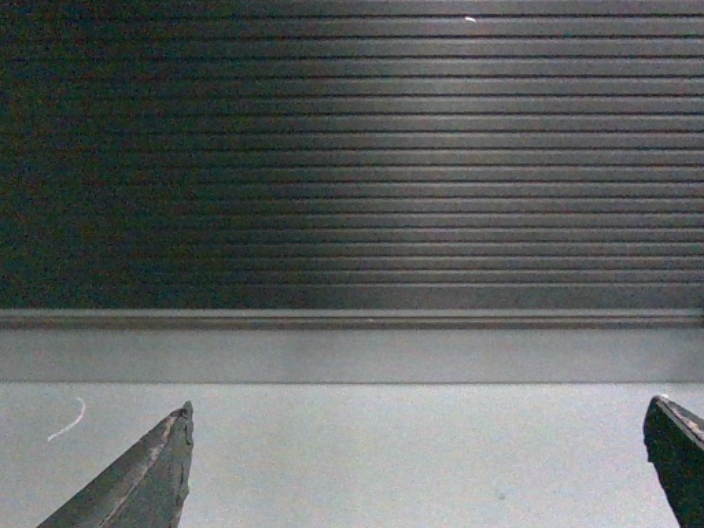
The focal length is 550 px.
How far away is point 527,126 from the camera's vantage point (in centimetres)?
73.2

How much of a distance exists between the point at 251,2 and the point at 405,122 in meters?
0.236

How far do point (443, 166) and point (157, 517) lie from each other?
0.713 metres

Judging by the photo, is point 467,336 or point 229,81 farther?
point 467,336

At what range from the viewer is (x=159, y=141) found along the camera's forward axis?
0.752m

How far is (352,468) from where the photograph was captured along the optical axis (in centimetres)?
83.3

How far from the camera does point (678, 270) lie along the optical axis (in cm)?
81.4

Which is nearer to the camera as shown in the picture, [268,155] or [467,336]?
[268,155]

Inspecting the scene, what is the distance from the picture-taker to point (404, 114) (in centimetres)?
73.0

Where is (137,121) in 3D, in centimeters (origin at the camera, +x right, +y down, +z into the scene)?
(-28.2, -18.8, 74.1)

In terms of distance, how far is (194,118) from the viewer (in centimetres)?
73.7

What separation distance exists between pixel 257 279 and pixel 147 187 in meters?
0.202

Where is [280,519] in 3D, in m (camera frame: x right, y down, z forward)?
(-0.100, 0.358, 0.751)

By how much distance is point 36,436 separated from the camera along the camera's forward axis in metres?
0.899

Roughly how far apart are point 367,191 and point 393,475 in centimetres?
42.9

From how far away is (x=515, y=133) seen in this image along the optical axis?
73.6cm

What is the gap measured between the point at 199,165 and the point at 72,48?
20.2cm

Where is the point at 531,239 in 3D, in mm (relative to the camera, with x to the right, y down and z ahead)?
(263, -36, 802)

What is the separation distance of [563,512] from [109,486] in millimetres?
819

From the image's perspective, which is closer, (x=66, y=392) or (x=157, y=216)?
(x=157, y=216)

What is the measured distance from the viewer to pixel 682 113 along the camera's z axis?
718mm
